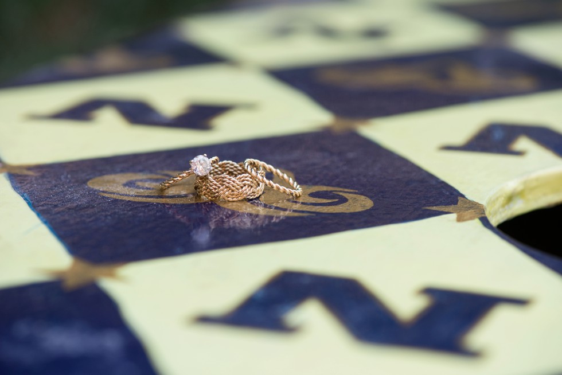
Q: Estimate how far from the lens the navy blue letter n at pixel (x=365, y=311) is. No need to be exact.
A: The camera is 29 cm from the navy blue letter n at pixel (x=365, y=311).
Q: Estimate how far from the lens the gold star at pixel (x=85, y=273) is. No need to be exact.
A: The camera is 30 cm from the gold star at pixel (x=85, y=273).
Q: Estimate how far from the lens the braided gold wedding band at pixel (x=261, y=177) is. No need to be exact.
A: The camera is 35 cm from the braided gold wedding band at pixel (x=261, y=177).
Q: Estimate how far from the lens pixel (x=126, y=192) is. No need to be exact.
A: The camera is 35 cm from pixel (x=126, y=192).
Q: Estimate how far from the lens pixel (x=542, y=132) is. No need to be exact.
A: The camera is 41 cm from pixel (x=542, y=132).
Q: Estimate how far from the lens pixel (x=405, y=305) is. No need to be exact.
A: The camera is 29 cm from pixel (x=405, y=305).
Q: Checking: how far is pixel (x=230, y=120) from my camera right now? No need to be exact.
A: Roughly 43 cm from the viewpoint.
